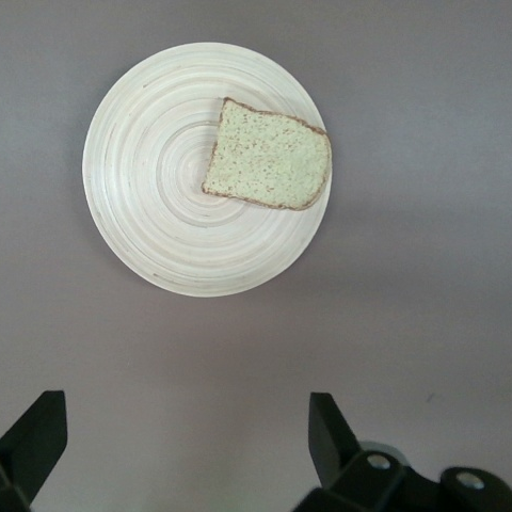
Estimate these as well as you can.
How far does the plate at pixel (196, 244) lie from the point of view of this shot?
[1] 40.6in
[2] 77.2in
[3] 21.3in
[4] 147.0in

[3] 21.3in

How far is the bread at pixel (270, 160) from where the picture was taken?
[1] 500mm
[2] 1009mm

[1] 500mm

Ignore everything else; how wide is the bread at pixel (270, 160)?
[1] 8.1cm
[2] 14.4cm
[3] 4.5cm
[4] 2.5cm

[2] 14.4cm

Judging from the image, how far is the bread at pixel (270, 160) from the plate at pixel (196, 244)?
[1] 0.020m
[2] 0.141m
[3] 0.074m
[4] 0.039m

[2] 0.141m

